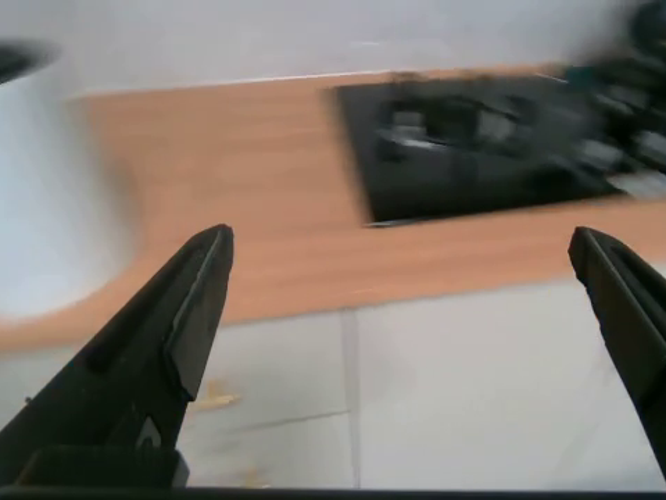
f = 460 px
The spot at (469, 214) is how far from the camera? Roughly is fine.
20 in
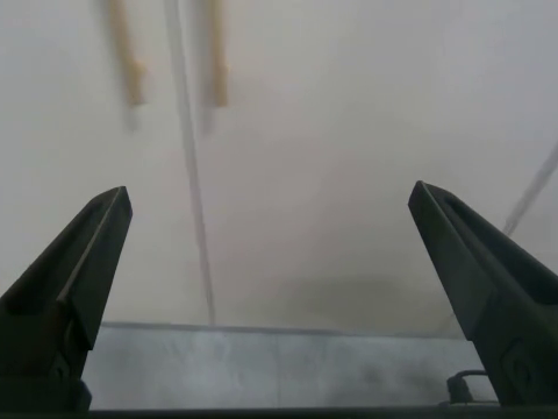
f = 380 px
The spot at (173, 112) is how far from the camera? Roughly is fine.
15 in
